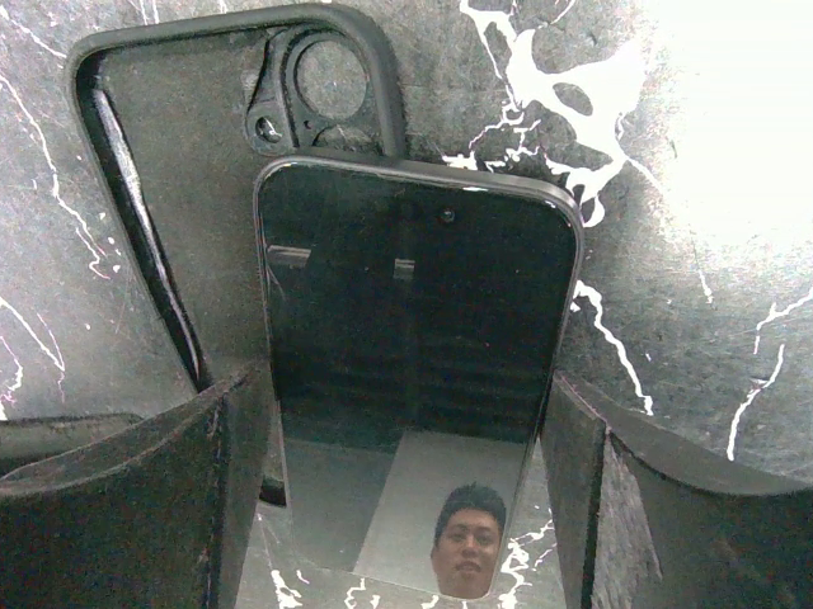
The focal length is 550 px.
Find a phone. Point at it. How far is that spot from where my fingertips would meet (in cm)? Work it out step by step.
Where the fingertips would meet: at (407, 375), depth ≈ 14.9 cm
Phone: at (422, 254), depth ≈ 11.8 cm
Ahead = object depth - fingertip depth = 11.8 - 14.9 = -3.1 cm
Right of the fingertips ≈ 0.5 cm
Down from the fingertips ≈ -3.0 cm
Total distance = √(ahead² + right² + down²) = √((-3.1)² + 0.5² + (-3.0)²) = 4.3 cm
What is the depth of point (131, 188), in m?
0.147
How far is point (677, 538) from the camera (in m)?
0.068
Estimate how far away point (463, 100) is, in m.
0.120
